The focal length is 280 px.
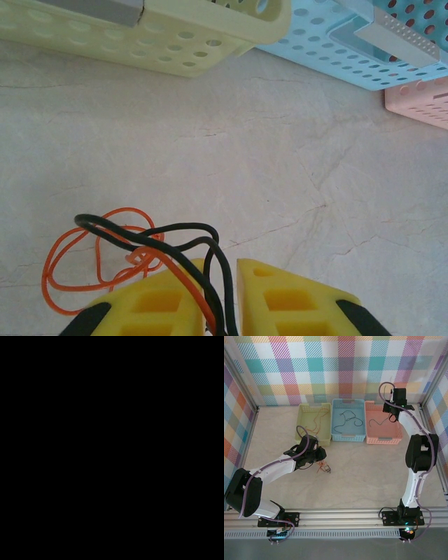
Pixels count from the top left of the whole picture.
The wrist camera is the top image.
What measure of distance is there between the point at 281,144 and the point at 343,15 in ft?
0.322

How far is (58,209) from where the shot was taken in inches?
5.69

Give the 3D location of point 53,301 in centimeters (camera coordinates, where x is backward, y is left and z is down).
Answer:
(-14.1, 8.6, 6.9)

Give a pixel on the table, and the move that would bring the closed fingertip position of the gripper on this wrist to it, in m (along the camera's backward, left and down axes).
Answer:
(280, 176), offset (-0.128, -0.048, -0.029)

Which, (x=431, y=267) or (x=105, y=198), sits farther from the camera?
(x=431, y=267)

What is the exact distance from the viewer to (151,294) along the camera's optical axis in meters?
0.071

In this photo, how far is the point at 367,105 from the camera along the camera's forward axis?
285mm

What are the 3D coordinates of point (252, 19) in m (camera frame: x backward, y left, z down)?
(-0.110, -0.013, -0.060)

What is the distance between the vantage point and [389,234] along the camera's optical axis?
29.1 centimetres

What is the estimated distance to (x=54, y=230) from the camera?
14.3 cm

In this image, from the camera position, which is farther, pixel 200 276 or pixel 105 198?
pixel 105 198

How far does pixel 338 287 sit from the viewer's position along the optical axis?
0.246m

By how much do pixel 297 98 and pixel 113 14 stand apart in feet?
0.582

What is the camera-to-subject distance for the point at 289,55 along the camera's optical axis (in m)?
0.218

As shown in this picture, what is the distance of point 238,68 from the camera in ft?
0.681

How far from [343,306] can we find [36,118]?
0.520ft

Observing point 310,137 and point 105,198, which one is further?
point 310,137

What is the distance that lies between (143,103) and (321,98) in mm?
164
